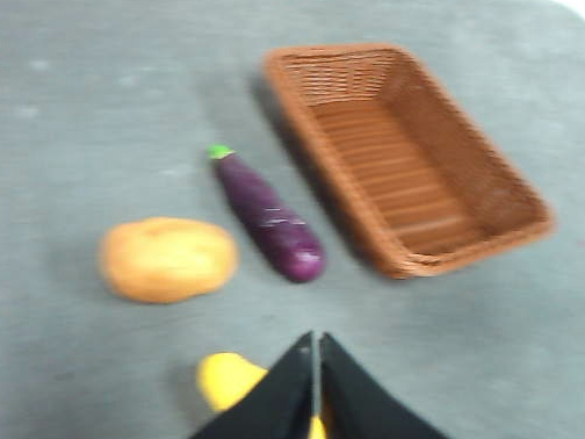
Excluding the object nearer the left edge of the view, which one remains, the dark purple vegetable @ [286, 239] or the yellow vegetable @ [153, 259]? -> The dark purple vegetable
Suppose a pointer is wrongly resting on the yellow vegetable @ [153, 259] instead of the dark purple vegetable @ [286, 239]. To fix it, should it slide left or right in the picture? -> Right
